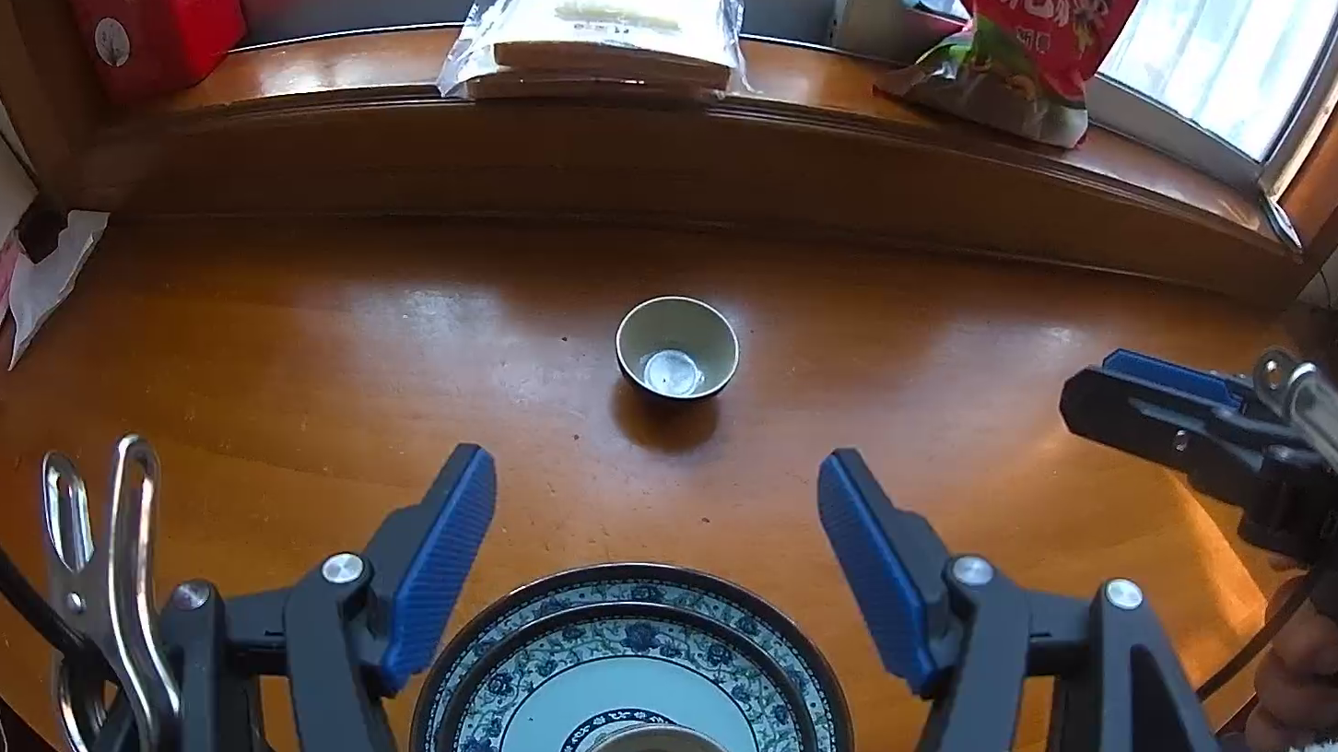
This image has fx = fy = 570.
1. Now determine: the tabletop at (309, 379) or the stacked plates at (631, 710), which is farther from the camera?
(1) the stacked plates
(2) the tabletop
2
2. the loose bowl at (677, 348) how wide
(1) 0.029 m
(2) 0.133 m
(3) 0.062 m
3
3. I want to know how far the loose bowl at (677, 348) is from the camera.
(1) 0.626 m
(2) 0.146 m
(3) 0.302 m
3
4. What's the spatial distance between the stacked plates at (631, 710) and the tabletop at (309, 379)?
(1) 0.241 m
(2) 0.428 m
1
